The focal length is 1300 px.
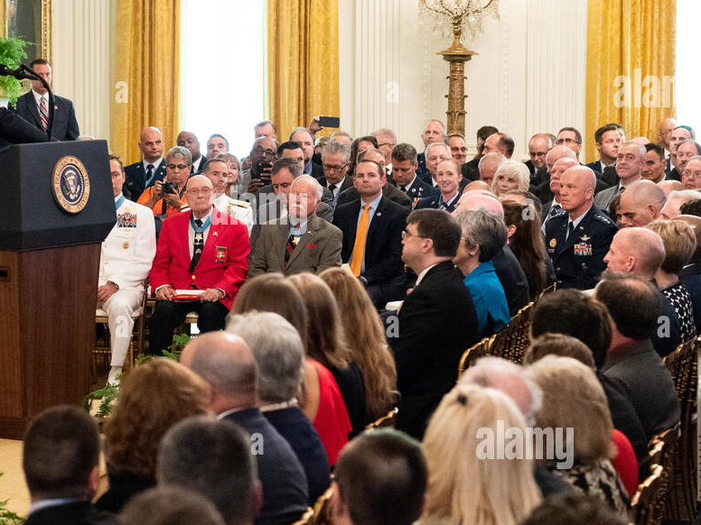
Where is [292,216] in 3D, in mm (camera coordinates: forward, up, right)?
(7868, 281, -352)

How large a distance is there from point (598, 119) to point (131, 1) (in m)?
5.21

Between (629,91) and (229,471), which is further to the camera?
(629,91)

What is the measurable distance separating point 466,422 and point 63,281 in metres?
3.14

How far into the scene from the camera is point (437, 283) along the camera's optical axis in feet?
17.4

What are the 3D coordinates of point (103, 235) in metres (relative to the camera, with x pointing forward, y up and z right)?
(5.82, 0.12, -1.11)

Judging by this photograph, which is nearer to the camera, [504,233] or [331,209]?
[504,233]

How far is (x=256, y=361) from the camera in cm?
356

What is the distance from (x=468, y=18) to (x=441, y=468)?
38.0 feet

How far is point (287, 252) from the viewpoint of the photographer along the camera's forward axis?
307 inches

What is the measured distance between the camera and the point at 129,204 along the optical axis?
8409 millimetres

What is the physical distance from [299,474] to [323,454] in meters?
0.34

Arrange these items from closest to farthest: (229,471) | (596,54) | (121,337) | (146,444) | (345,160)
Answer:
(229,471), (146,444), (121,337), (345,160), (596,54)

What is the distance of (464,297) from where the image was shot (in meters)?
5.30

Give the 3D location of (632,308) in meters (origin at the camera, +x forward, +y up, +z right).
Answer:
(4.43, -0.15, 0.94)

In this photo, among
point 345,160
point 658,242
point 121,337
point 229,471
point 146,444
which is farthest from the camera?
point 345,160

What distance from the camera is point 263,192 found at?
27.6ft

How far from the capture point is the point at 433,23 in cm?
1398

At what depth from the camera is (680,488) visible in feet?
16.9

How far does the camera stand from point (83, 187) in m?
5.61

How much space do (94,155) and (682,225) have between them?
2.58 m

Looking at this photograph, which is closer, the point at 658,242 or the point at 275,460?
the point at 275,460

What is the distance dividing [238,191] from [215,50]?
4.44 meters
